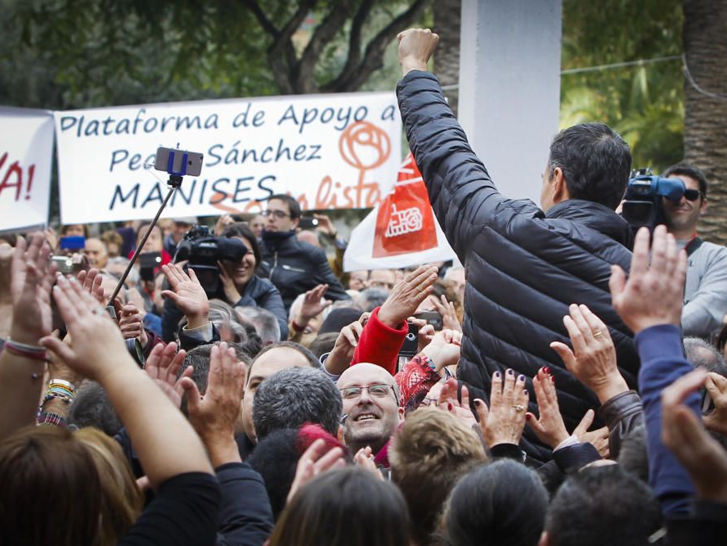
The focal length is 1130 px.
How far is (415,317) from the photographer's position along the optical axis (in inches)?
225

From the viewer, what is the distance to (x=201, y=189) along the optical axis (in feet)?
30.8

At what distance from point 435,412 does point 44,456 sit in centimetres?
115

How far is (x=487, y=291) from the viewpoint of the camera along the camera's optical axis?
3674mm

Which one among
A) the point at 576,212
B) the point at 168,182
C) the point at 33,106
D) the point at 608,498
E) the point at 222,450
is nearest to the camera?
the point at 608,498

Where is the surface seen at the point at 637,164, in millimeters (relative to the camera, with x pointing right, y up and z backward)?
(5160, 2033, -21326)

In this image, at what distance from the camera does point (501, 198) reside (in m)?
3.70

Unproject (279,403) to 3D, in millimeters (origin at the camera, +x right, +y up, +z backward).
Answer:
(-281, -437, -3794)

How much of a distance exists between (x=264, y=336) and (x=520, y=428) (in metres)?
3.09

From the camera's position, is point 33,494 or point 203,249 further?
point 203,249

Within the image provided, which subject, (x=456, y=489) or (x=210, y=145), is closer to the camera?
(x=456, y=489)

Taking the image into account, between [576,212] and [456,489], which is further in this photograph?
[576,212]

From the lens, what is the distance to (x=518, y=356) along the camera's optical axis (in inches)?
142

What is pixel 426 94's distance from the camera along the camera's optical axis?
398cm

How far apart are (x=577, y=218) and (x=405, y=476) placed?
3.60 ft

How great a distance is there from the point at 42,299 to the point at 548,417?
59.1 inches

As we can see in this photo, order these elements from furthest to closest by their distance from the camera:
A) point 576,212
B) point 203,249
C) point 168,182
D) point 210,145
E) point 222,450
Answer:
1. point 210,145
2. point 203,249
3. point 168,182
4. point 576,212
5. point 222,450

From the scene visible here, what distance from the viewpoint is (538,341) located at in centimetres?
355

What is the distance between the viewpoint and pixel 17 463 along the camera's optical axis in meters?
2.44

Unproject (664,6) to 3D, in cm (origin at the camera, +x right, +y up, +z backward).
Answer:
(362, 320, -1361)

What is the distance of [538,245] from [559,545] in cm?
133

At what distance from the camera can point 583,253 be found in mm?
3515

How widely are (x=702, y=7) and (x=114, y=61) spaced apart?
8.92 meters
